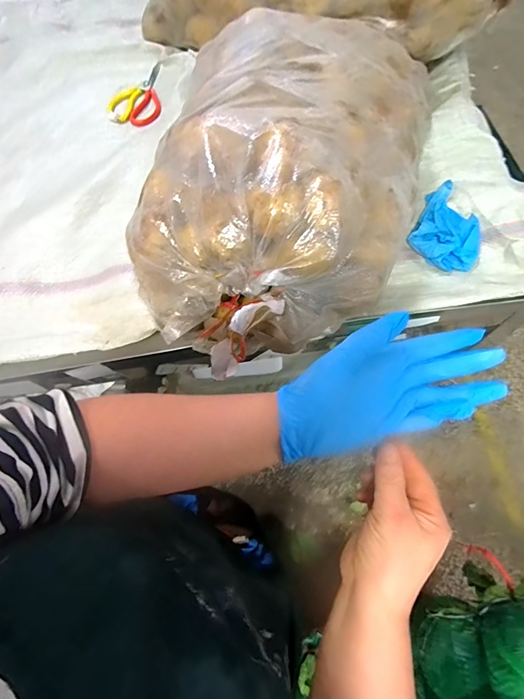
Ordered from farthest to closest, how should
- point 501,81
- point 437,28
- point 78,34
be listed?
1. point 501,81
2. point 78,34
3. point 437,28

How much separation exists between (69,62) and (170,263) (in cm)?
75.0

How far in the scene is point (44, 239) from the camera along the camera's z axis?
0.64m

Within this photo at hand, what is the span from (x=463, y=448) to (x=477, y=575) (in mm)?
423

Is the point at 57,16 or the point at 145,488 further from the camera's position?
the point at 57,16

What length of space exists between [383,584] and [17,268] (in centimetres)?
68.1

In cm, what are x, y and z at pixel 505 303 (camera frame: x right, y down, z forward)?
(36.1, -6.8, 54.2)

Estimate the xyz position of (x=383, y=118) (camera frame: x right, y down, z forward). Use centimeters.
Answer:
(15.6, -29.6, 46.9)

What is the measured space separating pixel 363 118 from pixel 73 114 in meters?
0.66

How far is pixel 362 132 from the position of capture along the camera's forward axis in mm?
429

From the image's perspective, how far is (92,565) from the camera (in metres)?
0.20

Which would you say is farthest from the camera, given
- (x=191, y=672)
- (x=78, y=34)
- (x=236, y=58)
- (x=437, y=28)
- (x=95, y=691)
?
(x=78, y=34)

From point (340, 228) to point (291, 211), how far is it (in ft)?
0.17

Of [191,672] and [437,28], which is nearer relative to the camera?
[191,672]

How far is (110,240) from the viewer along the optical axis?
627 millimetres

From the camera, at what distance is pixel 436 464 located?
1322 millimetres

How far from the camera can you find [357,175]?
401mm

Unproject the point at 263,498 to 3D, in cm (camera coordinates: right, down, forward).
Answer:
(0.6, 53.1, 130.4)

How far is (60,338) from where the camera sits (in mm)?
565

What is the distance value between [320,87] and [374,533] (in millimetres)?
478

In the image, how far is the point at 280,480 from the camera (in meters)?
1.31

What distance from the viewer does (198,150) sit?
0.38m

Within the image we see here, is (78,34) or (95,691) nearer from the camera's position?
(95,691)
